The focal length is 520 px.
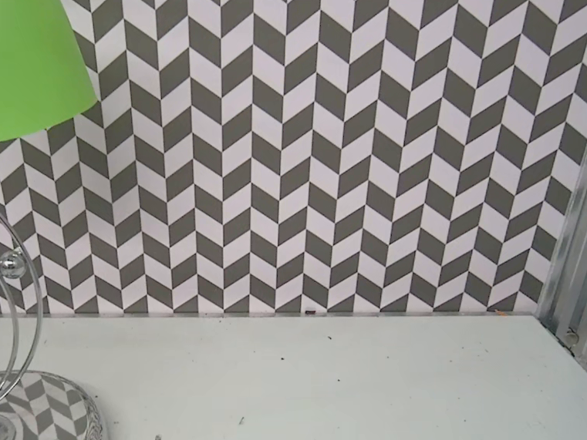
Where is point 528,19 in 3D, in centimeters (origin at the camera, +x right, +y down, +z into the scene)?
(16.5, -13.4, 46.7)

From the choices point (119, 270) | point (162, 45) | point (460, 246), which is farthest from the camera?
point (460, 246)

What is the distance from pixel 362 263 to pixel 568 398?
0.182 meters

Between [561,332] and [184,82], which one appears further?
[561,332]

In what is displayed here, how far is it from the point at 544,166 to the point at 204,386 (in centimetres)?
33.4

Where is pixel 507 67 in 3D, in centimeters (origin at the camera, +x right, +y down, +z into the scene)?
(15.6, -10.5, 47.7)

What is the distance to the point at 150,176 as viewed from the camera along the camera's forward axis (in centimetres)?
45.2

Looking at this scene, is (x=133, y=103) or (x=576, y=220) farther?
(x=576, y=220)

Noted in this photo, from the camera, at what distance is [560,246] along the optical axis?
0.526 m

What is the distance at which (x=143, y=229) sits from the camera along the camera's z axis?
0.463 metres

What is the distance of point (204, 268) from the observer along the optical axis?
1.582 ft

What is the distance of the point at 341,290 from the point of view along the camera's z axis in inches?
19.99

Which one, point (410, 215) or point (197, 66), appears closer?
point (197, 66)

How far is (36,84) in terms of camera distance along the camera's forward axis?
311 mm

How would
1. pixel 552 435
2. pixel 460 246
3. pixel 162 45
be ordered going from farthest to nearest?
pixel 460 246
pixel 162 45
pixel 552 435

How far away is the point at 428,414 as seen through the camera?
0.367 meters

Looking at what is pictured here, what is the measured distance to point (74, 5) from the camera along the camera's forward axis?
405mm

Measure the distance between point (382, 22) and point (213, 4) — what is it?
0.425ft

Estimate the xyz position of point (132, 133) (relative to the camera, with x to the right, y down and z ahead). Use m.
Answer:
(-0.139, -0.068, 0.439)

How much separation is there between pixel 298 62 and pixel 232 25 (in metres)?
0.058

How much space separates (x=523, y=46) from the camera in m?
0.474

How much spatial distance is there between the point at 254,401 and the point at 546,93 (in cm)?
32.8

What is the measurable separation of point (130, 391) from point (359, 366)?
0.176 metres
